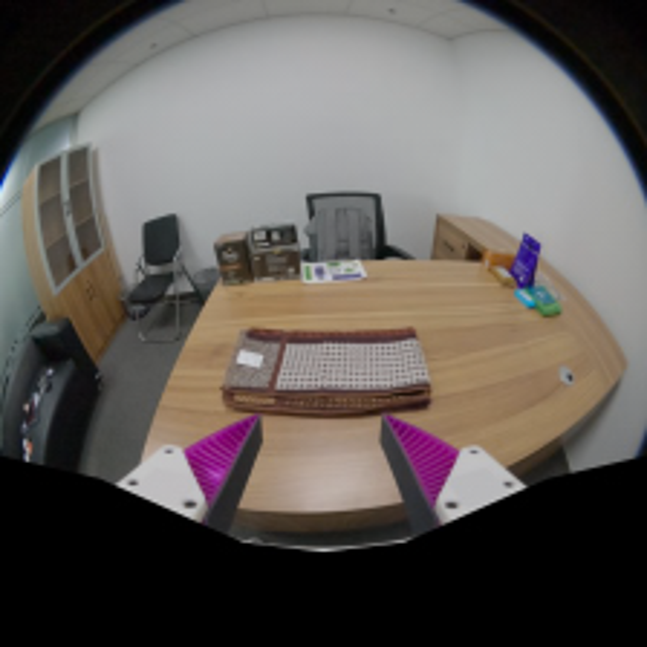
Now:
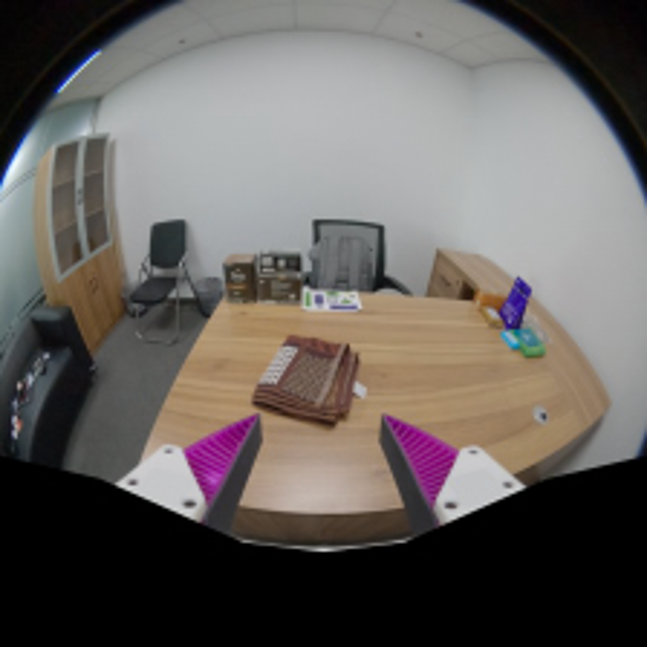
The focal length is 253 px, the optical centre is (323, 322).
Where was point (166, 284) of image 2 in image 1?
[163, 281]
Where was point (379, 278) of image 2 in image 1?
[381, 247]
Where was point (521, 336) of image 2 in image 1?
[535, 294]
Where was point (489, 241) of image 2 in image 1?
[489, 203]
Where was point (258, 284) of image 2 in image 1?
[253, 261]
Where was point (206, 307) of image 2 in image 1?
[205, 297]
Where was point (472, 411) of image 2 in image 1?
[498, 375]
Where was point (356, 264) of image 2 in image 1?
[355, 234]
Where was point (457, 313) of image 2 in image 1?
[467, 274]
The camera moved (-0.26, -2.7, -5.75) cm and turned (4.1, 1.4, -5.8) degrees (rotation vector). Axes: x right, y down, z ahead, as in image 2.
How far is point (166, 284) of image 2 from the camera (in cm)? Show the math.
Same point in image 1: (163, 281)
Lens distortion: too large to triangulate
Depth by eye ≈ 165.0 cm
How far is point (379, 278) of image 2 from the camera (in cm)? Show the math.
Same point in image 1: (381, 247)
Lens distortion: small
Corrected for the turn = (381, 247) rotated by (-4.1, -1.4, 5.8) degrees = (380, 272)
Disparity in y = 272 - 278 = -6 px, too small to triangulate
Depth by eye ≈ 140.8 cm
